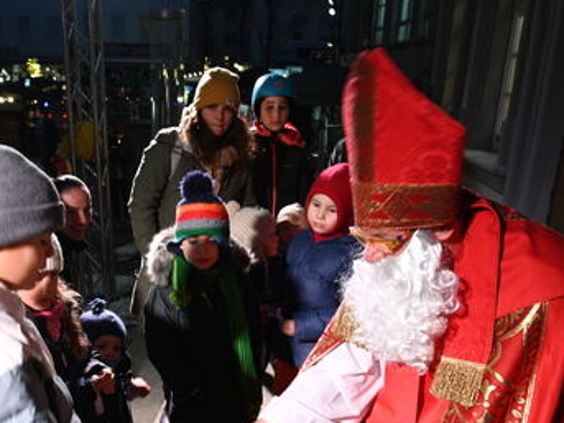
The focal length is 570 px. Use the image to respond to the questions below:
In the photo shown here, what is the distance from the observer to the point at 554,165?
4921 mm

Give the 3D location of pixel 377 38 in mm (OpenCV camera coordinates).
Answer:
(2351, -4391, 15383)

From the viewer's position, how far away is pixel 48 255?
150 centimetres

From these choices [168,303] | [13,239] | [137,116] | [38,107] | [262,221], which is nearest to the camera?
[13,239]

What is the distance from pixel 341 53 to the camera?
25139 mm

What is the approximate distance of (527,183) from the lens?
508 centimetres

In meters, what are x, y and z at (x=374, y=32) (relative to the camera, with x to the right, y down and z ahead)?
(2.31, -4.64, 15.64)

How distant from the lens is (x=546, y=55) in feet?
16.0

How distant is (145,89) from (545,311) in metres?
38.3

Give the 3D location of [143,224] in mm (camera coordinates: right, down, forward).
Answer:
(-963, 91, 3864)

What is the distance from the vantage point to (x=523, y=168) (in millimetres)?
5144

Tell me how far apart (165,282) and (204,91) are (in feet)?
4.71

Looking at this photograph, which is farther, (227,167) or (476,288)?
(227,167)

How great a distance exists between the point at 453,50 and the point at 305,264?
6.20 m

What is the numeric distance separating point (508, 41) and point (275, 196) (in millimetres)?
4071

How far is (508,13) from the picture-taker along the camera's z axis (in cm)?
691

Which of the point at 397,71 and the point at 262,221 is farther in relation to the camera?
the point at 262,221

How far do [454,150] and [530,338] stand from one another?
55 cm

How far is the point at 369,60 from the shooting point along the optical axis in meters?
1.68

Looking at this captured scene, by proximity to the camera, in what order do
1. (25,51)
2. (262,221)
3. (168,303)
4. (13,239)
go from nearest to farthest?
1. (13,239)
2. (168,303)
3. (262,221)
4. (25,51)

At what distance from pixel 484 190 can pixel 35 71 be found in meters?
32.8

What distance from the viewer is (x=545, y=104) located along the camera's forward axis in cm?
482

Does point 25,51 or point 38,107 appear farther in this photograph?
point 25,51
